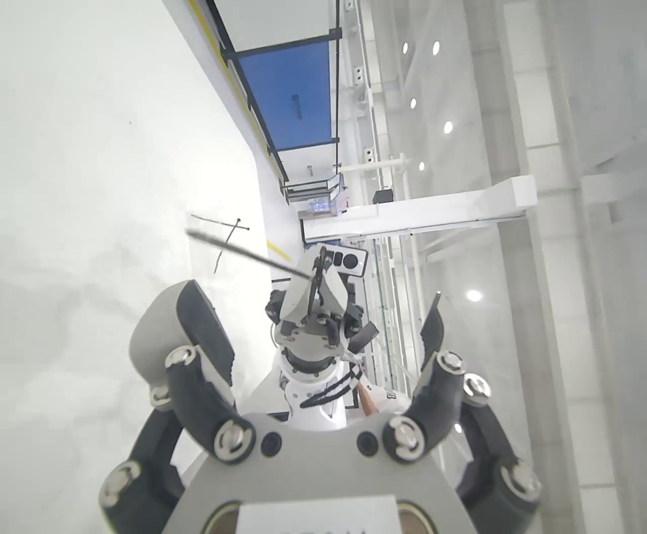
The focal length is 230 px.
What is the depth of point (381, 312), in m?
5.26
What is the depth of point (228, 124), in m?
0.49
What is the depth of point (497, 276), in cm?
309.6
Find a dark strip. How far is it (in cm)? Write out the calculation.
Position in the image: (335, 34)
Edges: (227, 58), (341, 29)
Size in the image = sqrt((341 - 227)^2 + (58 - 29)^2) = 118 px
Physical size: about 90.6 cm
Distance from the camera = focal length * physical size / size in the image = 230 * 90.6 / 118 = 176.6 cm
